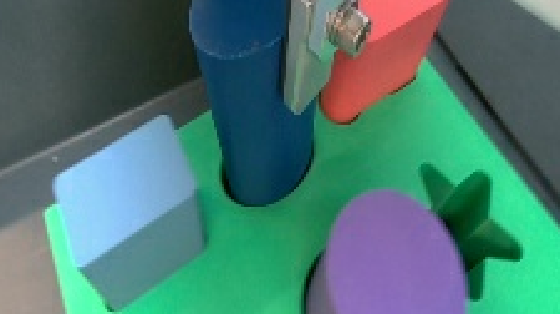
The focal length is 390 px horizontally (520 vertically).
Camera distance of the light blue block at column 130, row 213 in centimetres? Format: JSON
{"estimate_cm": 14.7}
